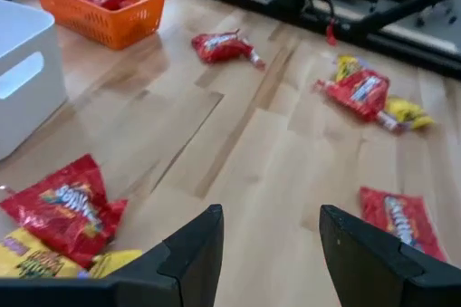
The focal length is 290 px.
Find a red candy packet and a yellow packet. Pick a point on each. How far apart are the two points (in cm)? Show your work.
Red candy packet: pixel (61, 208), depth ~ 21.3 cm
Yellow packet: pixel (111, 261), depth ~ 20.0 cm
Gap in the image plane ~ 5.5 cm
Depth gap = 21.3 - 20.0 = 1.3 cm
Total distance = sqrt(gap in the image plane**2 + depth gap**2) = sqrt(5.5**2 + 1.3**2) = 5.7 cm
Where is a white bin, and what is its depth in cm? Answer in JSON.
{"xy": [9, 80], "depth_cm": 23.8}
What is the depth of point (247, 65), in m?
0.428
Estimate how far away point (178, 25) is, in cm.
47.1
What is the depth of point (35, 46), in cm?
24.5
